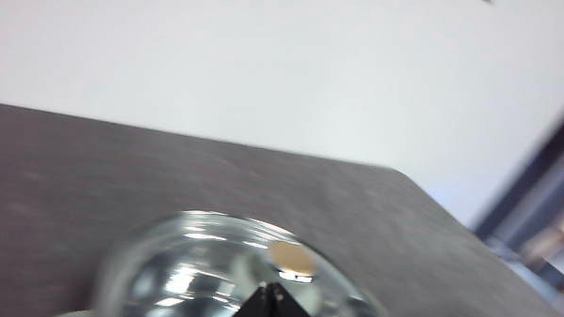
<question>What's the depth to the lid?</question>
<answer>360 mm, roughly.</answer>
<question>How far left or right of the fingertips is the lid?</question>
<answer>72 mm left, roughly.</answer>
